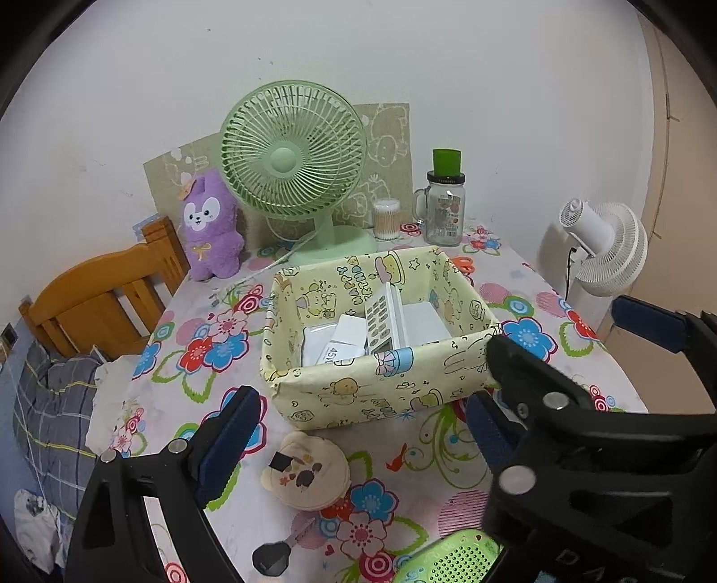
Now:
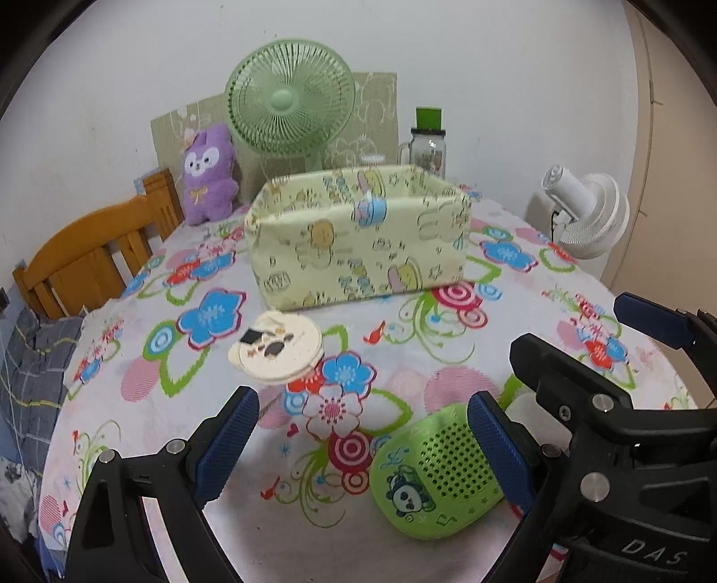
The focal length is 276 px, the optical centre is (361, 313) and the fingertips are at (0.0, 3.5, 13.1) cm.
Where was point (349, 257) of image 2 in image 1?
[373, 397]
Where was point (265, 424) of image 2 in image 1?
[305, 545]
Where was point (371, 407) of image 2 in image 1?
[393, 532]
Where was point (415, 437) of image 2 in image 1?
[429, 560]
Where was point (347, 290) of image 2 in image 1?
[370, 416]
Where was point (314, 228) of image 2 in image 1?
[337, 384]
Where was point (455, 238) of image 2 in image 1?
[480, 364]
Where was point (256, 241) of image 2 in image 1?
[277, 393]
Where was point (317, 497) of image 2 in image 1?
out of view
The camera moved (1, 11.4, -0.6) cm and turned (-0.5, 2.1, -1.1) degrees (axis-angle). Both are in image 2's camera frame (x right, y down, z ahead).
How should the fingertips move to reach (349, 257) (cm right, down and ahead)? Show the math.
Match in image 1: (373, 397)
Lens distortion: small
Without the rotation = (373, 397) rotated by (0.5, -2.1, 1.1) degrees = (361, 394)
Shift in y = 394 - 257 = 137 px
Pixels from centre = 394 - 313 = 81 px
Depth = (focal length * move down - pixels from centre * move ahead) / shift = (276 * 11.4 - 81 * (-0.6)) / 137 = (3146.4 - (-48.6)) / 137 = 3195 / 137 = 23.3 cm
Right of the camera ≈ -1.0 cm
Down from the camera ≈ -4.9 cm
From the fingertips = (right, down, depth) - fingertips = (-1.0, -4.9, 23.3) - (0.0, 3.5, 13.1) = (-1.0, -8.4, 10.2) cm
Is that point where the fingertips would close? no
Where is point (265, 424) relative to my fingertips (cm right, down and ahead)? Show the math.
Match in image 1: (305, 545)
Lens distortion: too large to triangulate
Depth by eye ≈ 17.3 cm
Right of the camera ≈ -6.7 cm
Down from the camera ≈ 7.7 cm
From the fingertips = (right, down, depth) - fingertips = (-6.7, 7.7, 17.3) - (0.0, 3.5, 13.1) = (-6.7, 4.2, 4.2) cm
Is that point where the fingertips would close? no
